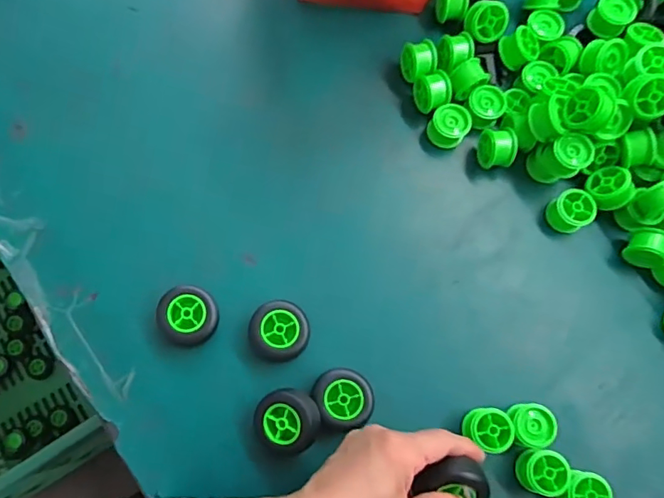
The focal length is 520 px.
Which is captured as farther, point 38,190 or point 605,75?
point 605,75

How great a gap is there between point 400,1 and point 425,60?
0.070 m

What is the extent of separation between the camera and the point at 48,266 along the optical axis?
42.2cm

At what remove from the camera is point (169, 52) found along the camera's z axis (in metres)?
0.502

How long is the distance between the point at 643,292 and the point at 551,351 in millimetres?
98

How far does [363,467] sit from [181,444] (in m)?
0.163

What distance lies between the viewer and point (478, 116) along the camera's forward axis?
1.683ft

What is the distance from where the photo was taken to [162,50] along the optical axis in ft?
1.643

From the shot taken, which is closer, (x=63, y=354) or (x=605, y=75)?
(x=63, y=354)

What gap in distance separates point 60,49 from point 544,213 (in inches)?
18.49

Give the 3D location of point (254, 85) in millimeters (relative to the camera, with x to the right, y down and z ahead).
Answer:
(-77, -157, 516)

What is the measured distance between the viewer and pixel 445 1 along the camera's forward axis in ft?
1.711

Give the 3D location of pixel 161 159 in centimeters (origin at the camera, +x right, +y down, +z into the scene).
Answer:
(-15.7, -8.2, 47.5)

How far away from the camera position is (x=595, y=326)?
46.6 cm

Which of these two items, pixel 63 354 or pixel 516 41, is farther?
pixel 516 41

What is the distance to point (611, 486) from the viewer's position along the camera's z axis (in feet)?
1.378

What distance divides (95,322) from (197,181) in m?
0.157

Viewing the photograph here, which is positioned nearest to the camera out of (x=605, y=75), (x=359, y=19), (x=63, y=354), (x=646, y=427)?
(x=63, y=354)

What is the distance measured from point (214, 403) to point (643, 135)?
0.419 m

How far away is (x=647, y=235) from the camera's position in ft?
1.570

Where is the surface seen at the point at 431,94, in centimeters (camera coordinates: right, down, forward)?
(8.5, -13.4, 49.0)

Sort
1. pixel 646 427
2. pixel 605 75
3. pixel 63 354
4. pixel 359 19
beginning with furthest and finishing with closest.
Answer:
pixel 359 19, pixel 605 75, pixel 646 427, pixel 63 354

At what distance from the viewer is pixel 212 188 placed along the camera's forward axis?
18.97 inches
